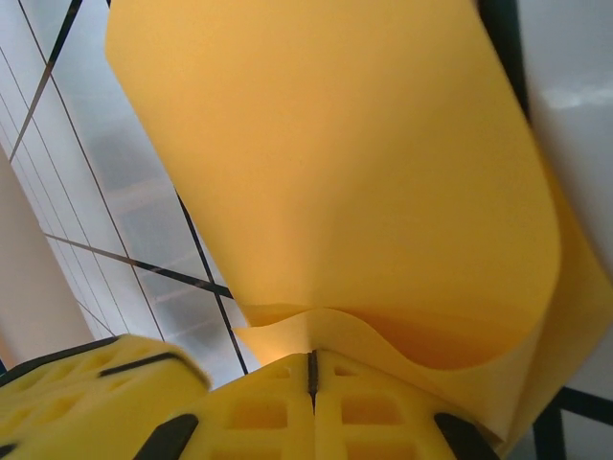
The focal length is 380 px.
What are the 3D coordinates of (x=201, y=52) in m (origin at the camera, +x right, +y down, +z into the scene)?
(-0.022, -0.039, 0.080)

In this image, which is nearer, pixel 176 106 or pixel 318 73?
pixel 318 73

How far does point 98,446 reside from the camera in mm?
79

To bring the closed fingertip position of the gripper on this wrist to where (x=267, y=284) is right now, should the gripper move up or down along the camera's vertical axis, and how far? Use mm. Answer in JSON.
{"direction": "up", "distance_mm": 21}

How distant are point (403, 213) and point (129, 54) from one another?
0.090 metres

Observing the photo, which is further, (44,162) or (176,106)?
(44,162)

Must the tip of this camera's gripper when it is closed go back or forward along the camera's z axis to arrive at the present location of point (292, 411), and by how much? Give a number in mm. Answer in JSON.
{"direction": "back", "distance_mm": 29}

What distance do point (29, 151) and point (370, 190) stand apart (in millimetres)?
373

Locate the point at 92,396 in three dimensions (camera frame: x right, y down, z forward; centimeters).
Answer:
(-5.0, 3.8, 8.7)

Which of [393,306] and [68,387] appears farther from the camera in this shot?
[68,387]

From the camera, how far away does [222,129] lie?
86mm

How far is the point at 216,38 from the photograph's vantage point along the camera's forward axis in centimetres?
7.5

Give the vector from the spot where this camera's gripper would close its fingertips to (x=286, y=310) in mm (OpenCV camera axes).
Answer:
(-7, -15, 5)

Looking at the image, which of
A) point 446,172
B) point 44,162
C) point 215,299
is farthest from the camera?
point 44,162

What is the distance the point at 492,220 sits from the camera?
50 mm

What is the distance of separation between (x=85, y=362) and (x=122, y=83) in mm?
84

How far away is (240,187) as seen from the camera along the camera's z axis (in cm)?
9.0

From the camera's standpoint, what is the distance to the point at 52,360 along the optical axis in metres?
0.119

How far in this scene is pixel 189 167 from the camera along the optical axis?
0.344 ft

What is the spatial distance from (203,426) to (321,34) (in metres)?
0.064

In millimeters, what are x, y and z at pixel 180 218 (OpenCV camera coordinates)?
(-42, -5, 127)

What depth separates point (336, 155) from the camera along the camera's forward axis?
2.58 inches

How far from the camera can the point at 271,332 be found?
104 millimetres

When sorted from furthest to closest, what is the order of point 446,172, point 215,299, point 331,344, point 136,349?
1. point 215,299
2. point 136,349
3. point 331,344
4. point 446,172

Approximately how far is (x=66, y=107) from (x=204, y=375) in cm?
15.5

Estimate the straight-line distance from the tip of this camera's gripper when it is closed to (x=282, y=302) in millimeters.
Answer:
19

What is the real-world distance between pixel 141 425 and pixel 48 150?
24.7cm
